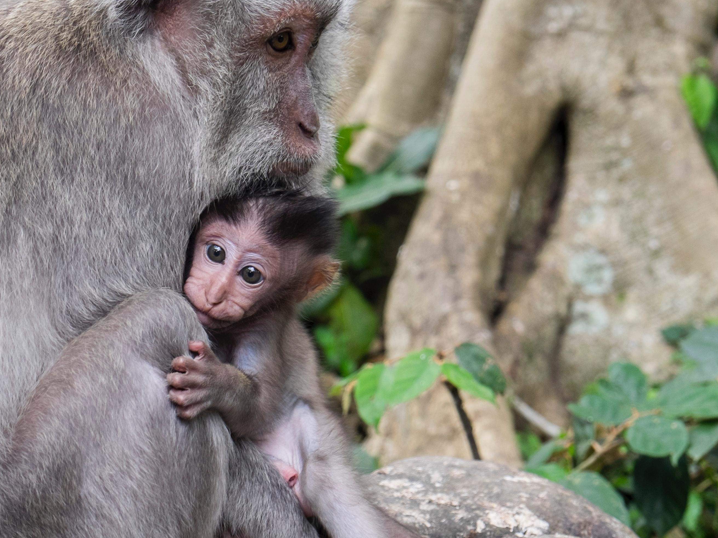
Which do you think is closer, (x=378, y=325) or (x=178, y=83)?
(x=178, y=83)

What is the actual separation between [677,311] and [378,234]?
1287mm

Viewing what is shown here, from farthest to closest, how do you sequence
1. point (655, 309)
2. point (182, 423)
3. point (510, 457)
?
point (655, 309)
point (510, 457)
point (182, 423)

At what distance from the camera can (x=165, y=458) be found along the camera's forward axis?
85.1 inches

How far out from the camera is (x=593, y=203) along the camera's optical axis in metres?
4.80

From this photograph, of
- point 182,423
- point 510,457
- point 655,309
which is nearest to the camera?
point 182,423

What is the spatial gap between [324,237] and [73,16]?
0.71 meters

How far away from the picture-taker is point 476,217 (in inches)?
179

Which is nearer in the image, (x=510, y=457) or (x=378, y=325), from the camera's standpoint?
(x=510, y=457)

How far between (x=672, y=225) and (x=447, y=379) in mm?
1839

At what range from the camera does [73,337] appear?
86.8 inches

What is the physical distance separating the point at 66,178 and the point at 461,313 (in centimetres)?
229

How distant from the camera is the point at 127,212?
88.6 inches

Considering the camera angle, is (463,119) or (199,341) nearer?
(199,341)

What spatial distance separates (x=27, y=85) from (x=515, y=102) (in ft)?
9.29

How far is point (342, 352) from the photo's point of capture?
4872 mm

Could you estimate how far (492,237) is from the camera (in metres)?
4.59

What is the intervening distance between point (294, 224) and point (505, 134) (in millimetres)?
2405

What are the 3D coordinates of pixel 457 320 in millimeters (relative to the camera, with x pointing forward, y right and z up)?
(4273, 350, -186)

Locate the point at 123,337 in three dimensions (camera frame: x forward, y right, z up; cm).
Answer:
(215, -44, -13)

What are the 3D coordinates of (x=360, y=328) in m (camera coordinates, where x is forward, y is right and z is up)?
(4.86, 0.00, -0.25)

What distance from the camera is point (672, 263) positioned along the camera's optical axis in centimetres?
466

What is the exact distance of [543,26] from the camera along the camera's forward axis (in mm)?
4878
